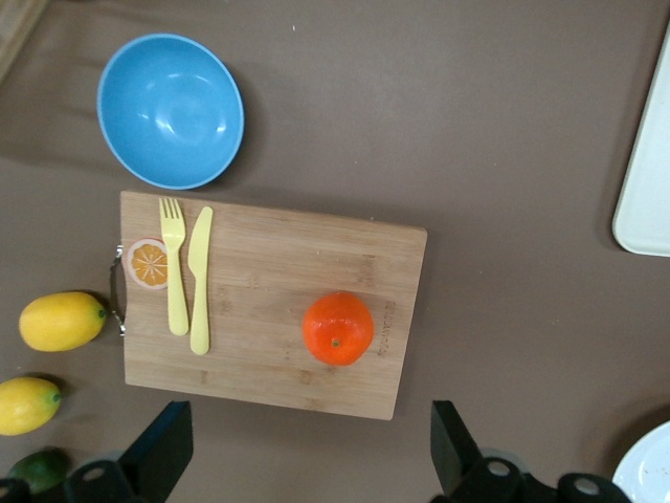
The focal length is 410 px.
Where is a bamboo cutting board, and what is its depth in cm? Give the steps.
Location: (275, 259)
Opposite edges: (127, 286), (409, 325)
Size in the image = √((409 - 127)² + (325 - 286)²) = 285 px
Real size ≈ 32.5 cm
Depth = focal length × real size / size in the image = 410 × 32.5 / 285 = 46.8 cm
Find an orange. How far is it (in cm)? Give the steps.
Location: (338, 325)
Opposite edges: (338, 292), (338, 365)
Size in the image = 365 - 292 = 73 px
Real size ≈ 7.4 cm
Depth = focal length × real size / size in the image = 410 × 7.4 / 73 = 41.6 cm
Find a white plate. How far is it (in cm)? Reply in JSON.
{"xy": [643, 471], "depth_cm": 50.8}
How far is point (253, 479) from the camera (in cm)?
54.2
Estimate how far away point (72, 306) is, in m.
0.44
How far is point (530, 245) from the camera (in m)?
0.45
